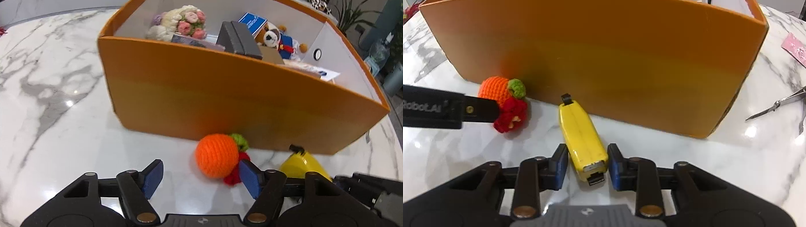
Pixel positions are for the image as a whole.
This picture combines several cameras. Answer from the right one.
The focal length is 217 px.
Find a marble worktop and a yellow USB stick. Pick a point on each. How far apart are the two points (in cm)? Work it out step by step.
Marble worktop: pixel (736, 163), depth: about 14.5 cm
Yellow USB stick: pixel (583, 140), depth: about 11.2 cm
Offset across the image: about 13.1 cm
Depth offset = 14.5 - 11.2 = 3.3 cm
Distance = sqrt(offset across the image^2 + depth offset^2) = sqrt(13.1^2 + 3.3^2) = 13.5 cm
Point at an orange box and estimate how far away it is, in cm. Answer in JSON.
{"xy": [592, 53], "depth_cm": 13.2}
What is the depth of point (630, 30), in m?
0.11
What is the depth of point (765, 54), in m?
0.22
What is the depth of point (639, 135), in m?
0.17
